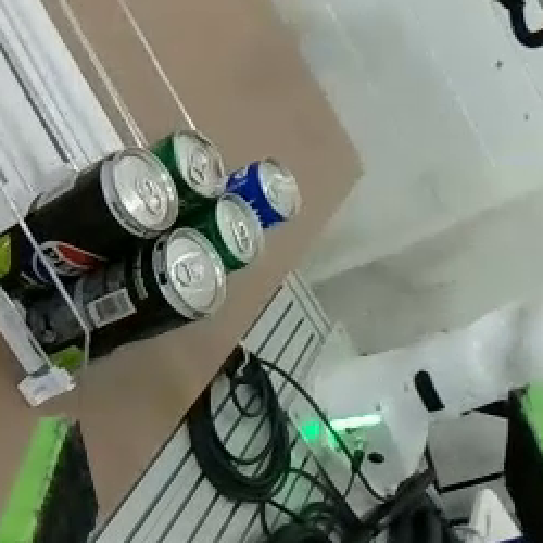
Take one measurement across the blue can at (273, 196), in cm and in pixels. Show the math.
Real size ≈ 5.1 cm
Edge pixels: (244, 167), (292, 215)
Apparent size = √((292 − 244)² + (215 − 167)²) = 68 px
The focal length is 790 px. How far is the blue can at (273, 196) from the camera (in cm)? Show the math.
Depth = focal length × real size / apparent size = 790 × 5.1 / 68 = 59.2 cm
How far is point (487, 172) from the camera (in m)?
2.069
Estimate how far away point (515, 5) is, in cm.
86.8
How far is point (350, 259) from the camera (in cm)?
228.4
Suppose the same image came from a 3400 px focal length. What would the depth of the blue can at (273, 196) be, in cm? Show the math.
Depth = focal length × real size / apparent size = 3400 × 5.1 / 68 = 255.0 cm
